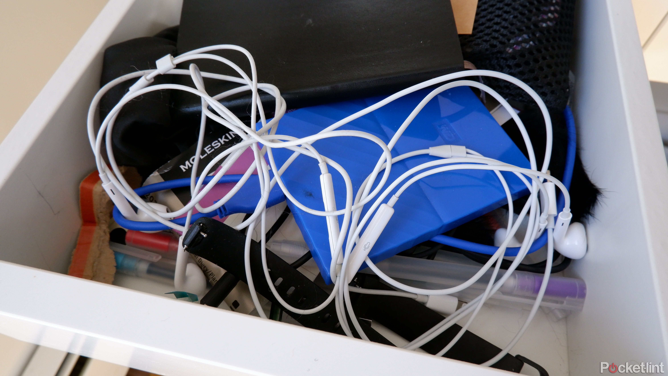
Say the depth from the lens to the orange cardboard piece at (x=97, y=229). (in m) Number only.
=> 0.223
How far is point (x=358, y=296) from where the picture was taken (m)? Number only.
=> 0.210
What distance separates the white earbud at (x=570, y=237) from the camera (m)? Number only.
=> 0.209
